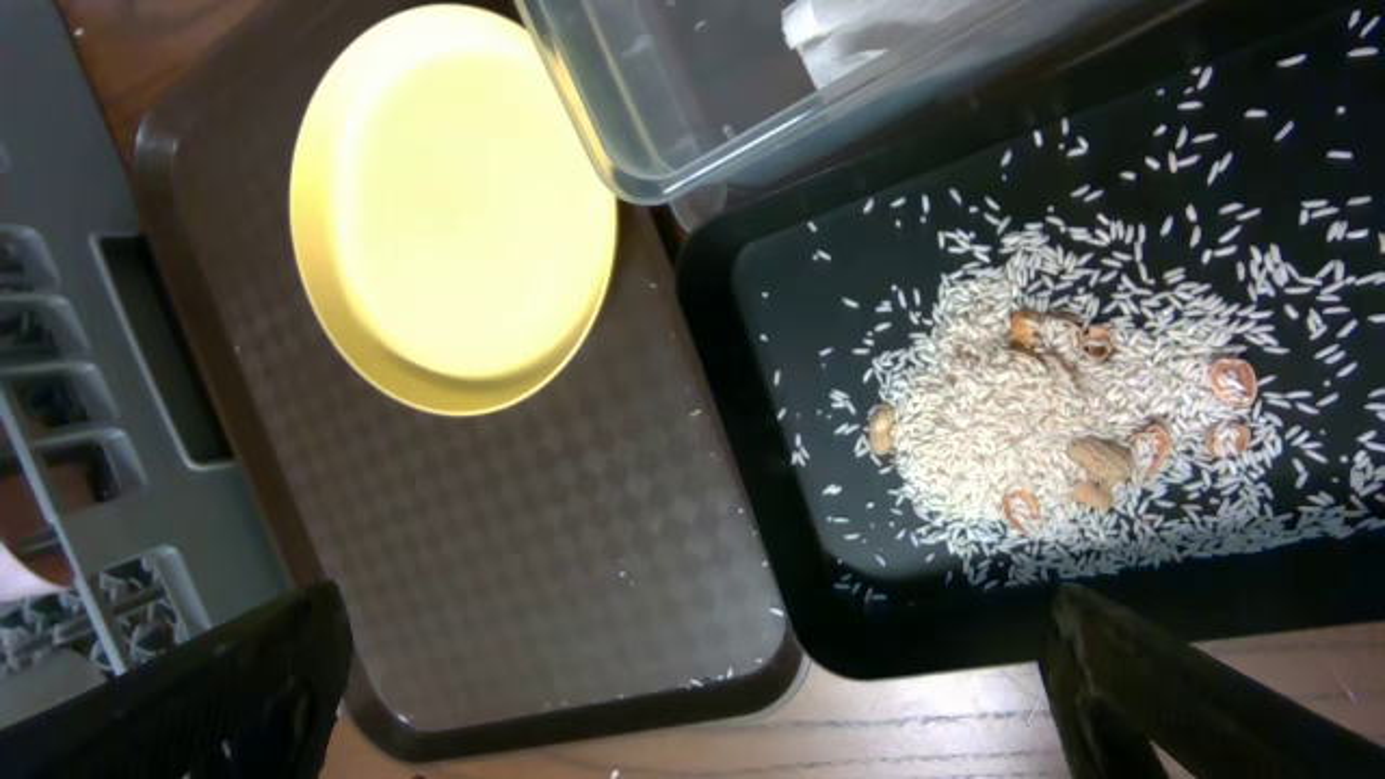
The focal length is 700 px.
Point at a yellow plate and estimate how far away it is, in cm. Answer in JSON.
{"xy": [449, 197], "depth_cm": 34.1}
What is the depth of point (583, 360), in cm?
33.1
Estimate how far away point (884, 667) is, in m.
0.286
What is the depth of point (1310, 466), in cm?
23.6
